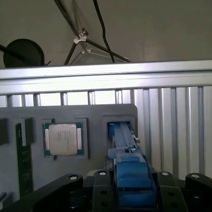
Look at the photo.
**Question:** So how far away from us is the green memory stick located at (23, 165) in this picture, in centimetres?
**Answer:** 23.7 centimetres

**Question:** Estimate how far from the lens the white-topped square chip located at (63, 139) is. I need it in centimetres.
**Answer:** 23.9 centimetres

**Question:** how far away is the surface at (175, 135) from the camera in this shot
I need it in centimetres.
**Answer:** 26.0 centimetres

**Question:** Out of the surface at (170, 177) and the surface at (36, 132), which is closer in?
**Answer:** The surface at (170, 177)

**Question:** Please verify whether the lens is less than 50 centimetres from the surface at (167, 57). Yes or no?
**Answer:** No

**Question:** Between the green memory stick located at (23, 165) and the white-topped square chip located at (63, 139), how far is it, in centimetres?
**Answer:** 6.4 centimetres

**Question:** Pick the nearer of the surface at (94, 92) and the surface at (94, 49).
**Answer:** The surface at (94, 92)

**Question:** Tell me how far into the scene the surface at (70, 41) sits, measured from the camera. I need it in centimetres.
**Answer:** 107.1 centimetres

